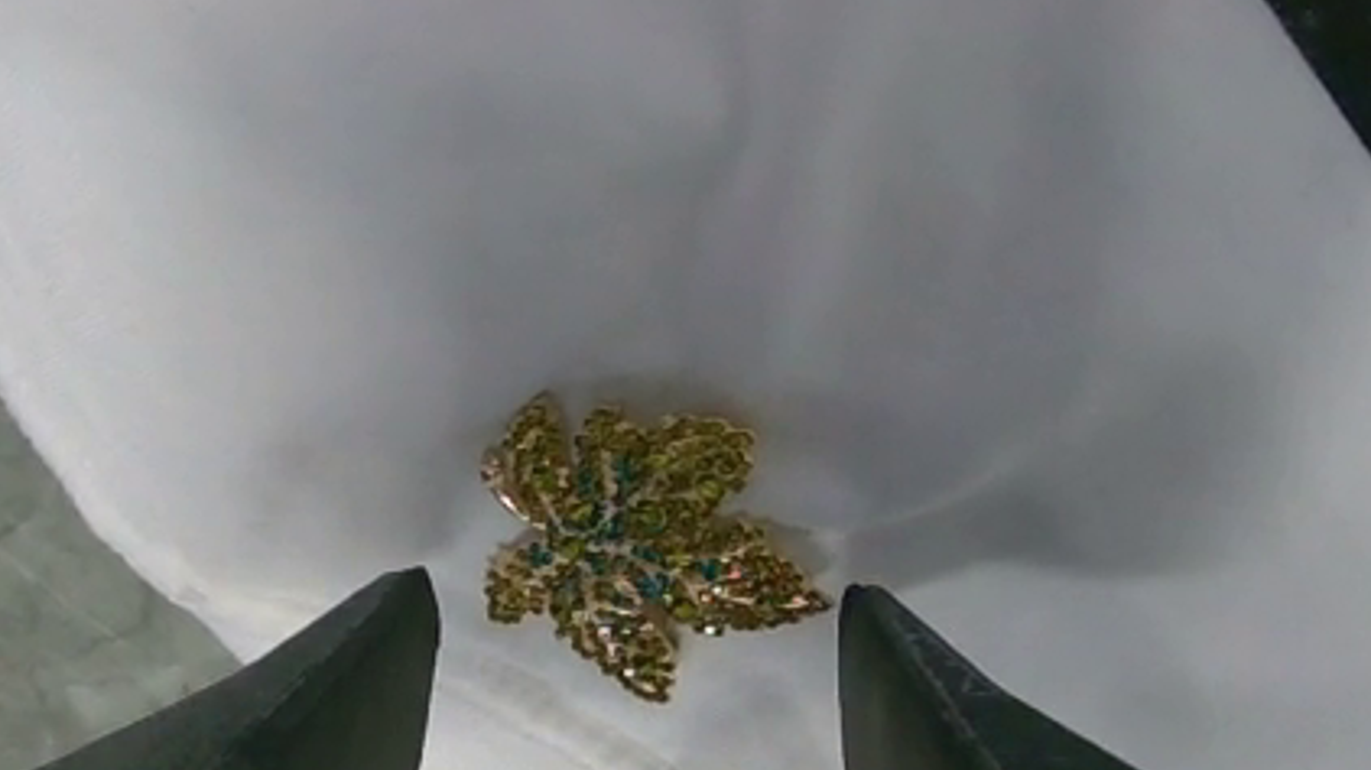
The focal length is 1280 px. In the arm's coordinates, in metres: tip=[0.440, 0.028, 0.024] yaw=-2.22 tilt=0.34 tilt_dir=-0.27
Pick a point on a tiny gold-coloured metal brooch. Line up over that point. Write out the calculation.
Tiny gold-coloured metal brooch: at (635, 560)
Spot straight below the gripper: (642, 577)
Offset right in the picture ≈ -0.002 m
Offset up in the picture ≈ 0.002 m
Picture right, in the arm's axes = (cos(yaw), sin(yaw)) = (cos(-2.22), sin(-2.22)) = (-0.605, -0.797)
Picture up, in the arm's axes = (-sin(yaw), cos(yaw)) = (0.797, -0.605)
Move = offset right · picture right + offset up · picture up = -0.002 · (-0.605, -0.797) + 0.002 · (0.797, -0.605) = (0.003, 0.000) m
New position = tip + move = (0.440, 0.028) + (0.003, 0.000) = (0.443, 0.028) m
Distance to move = √(0.003² + 0.000²) = 0.003 m
Lined up already (within 0.02 m)? 0.003 < 0.02, so yes
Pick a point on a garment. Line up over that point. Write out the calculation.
Garment: at (989, 82)
Spot straight below the gripper: (642, 577)
Offset right in the picture ≈ 0.033 m
Offset up in the picture ≈ 0.061 m
Picture right, in the arm's axes = (cos(yaw), sin(yaw)) = (cos(-2.22), sin(-2.22)) = (-0.605, -0.797)
Picture up, in the arm's axes = (-sin(yaw), cos(yaw)) = (0.797, -0.605)
Move = offset right · picture right + offset up · picture up = 0.033 · (-0.605, -0.797) + 0.061 · (0.797, -0.605) = (0.029, -0.063) m
New position = tip + move = (0.440, 0.028) + (0.029, -0.063) = (0.469, -0.035) m
Distance to move = √(0.029² + (-0.063)²) = 0.069 m
Lined up already (within 0.02 m)? 0.069 ≥ 0.02, so no
